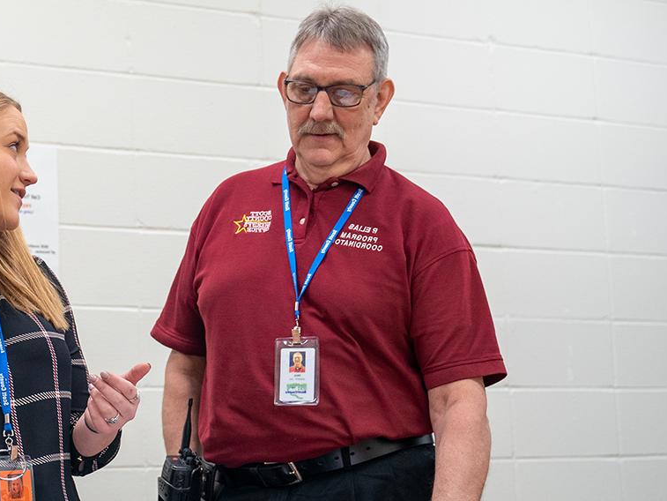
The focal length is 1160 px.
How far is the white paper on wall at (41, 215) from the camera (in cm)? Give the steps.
Edges: (50, 146), (50, 268)
Actual span ≈ 32.5 cm
Span in the image = 268 − 146 = 122 px
Depth = focal length × actual span ÷ span in the image = 1160 × 32.5 ÷ 122 = 309.0 cm
